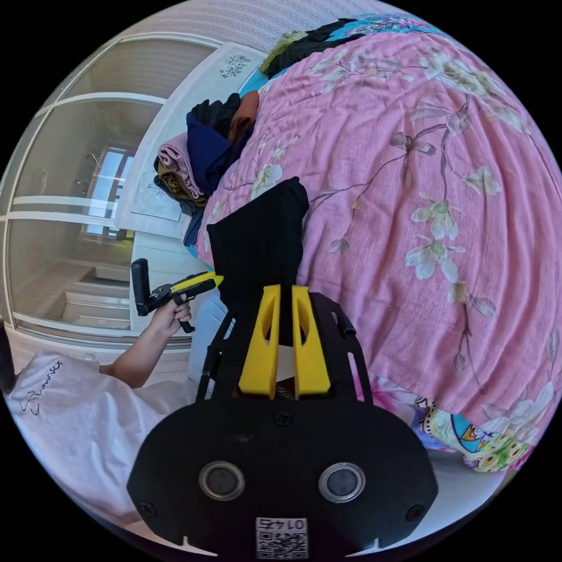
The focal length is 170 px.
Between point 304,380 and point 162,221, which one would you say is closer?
point 304,380

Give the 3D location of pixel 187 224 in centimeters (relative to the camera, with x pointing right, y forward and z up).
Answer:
(-43.2, 69.0, 26.2)

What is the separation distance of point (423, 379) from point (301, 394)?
0.367 ft

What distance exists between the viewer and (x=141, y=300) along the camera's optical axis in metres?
0.260

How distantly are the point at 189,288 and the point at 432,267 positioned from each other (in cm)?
35.0

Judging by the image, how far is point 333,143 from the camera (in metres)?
0.171

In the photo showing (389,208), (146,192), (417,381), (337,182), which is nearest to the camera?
(417,381)

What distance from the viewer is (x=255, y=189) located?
294 millimetres

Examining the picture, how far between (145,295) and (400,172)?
1.393 feet

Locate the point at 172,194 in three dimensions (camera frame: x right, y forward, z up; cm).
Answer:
(-39.3, 49.0, 31.5)

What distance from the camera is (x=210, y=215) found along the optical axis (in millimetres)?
500

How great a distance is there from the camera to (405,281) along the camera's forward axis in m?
0.107

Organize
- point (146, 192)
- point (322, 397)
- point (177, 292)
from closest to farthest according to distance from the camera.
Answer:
point (322, 397) → point (177, 292) → point (146, 192)

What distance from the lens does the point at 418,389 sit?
0.292 ft

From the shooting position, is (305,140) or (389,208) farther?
(305,140)

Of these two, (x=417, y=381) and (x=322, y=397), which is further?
(x=417, y=381)

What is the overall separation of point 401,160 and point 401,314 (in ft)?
0.468

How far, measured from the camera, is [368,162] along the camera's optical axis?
138 mm

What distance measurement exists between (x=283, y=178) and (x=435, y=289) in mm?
247

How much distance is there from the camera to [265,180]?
10.58 inches

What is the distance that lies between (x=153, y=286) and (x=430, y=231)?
1.521 m

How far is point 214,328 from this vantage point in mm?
401

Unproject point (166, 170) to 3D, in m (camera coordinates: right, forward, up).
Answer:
(-0.358, 0.387, 0.346)
